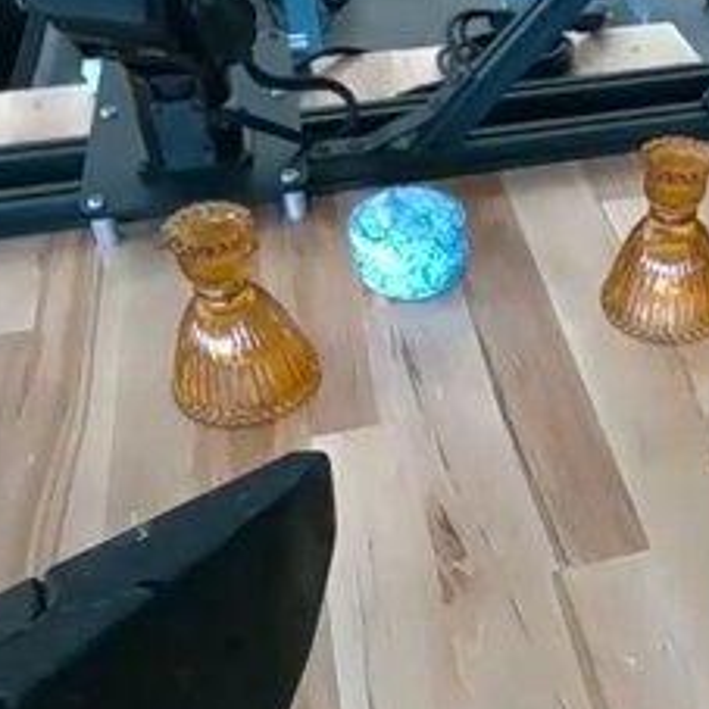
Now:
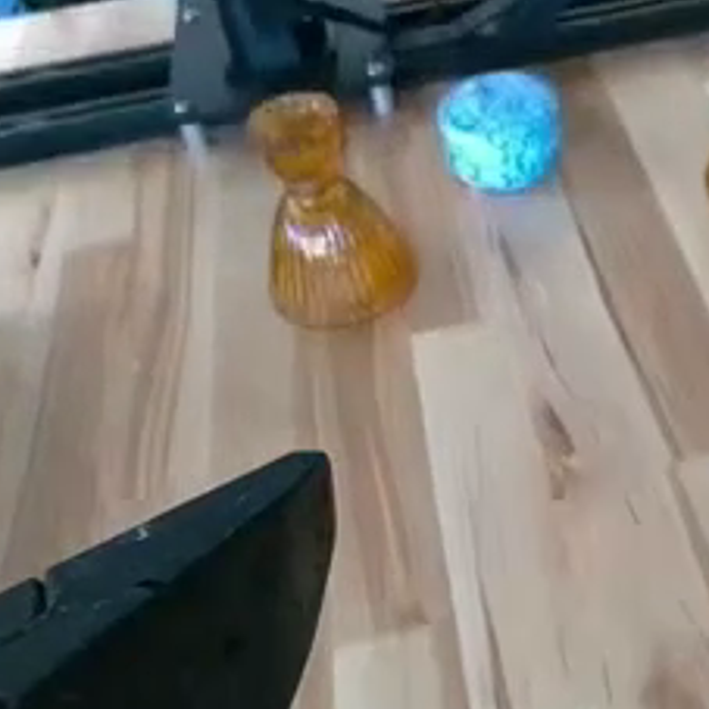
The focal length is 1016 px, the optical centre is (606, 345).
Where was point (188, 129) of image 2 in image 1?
[99, 225]
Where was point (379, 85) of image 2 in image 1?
[292, 192]
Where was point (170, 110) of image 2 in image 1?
[82, 205]
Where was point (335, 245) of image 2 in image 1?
[241, 346]
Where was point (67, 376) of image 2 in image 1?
out of view
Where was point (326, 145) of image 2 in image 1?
[239, 251]
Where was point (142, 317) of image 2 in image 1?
[39, 409]
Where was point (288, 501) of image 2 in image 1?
on the gripper
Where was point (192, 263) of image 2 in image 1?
[94, 357]
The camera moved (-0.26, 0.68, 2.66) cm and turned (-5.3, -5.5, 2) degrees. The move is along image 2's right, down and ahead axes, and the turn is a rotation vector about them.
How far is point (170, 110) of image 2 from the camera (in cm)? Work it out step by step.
In image 1: (82, 205)
Lens distortion: small
Without the rotation = (82, 205) rotated by (5.3, 5.5, -2) degrees = (187, 132)
Disparity in y = 132 - 110 = 22 px
Pixels from centre = 132 - 345 = -213 px
Depth = (focal length · move down - pixels from centre · move ahead) / disparity = (1016 · 0.68 - (-213) · 2.66) / 22 = (690.88 - (-566.58)) / 22 = 1257.46 / 22 = 57.2 cm
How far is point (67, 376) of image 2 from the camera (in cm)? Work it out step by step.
In image 1: out of view, so can't triangulate
Estimated depth ≈ 45.5 cm
